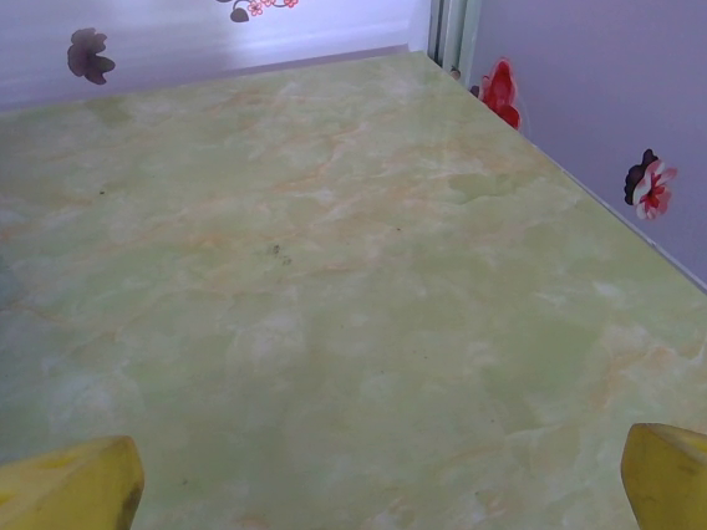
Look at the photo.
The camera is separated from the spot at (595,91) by 34 centimeters.
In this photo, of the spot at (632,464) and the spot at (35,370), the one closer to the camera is the spot at (632,464).
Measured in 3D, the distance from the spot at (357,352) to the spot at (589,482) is 10 centimeters.
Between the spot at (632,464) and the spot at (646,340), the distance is 14 centimeters.
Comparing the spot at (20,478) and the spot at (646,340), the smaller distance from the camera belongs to the spot at (20,478).
